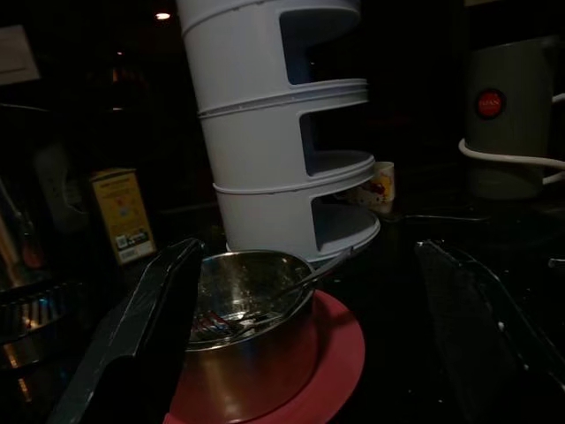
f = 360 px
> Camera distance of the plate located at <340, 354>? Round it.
11 in
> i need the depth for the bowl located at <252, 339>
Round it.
9 in
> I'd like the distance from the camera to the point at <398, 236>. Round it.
21 in
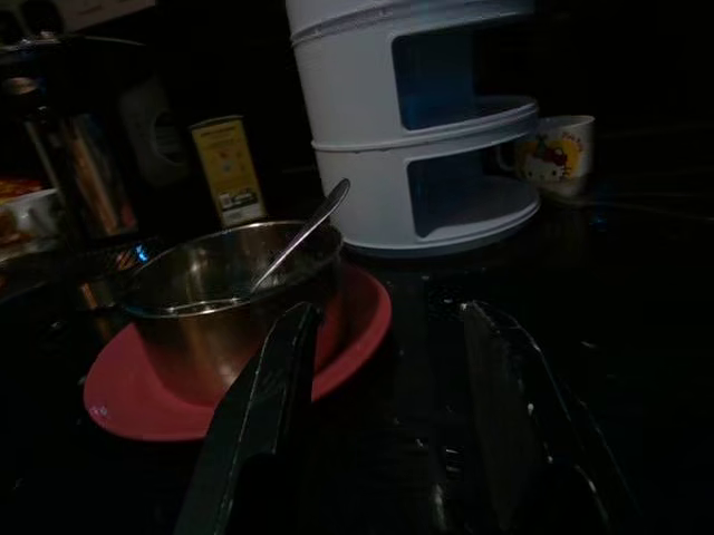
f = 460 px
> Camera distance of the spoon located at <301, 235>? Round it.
13 in
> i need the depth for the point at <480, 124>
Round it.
16 in
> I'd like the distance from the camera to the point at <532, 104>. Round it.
17 in
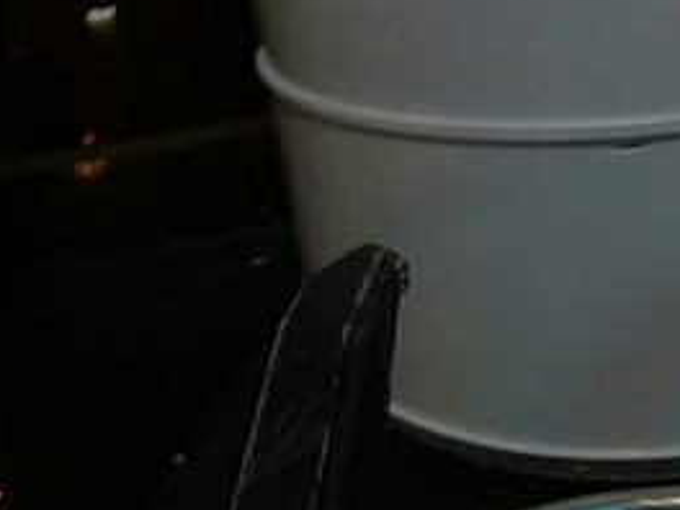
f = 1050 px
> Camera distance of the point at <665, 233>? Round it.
11 in
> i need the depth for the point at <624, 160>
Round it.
10 in
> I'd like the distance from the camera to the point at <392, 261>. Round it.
4 in
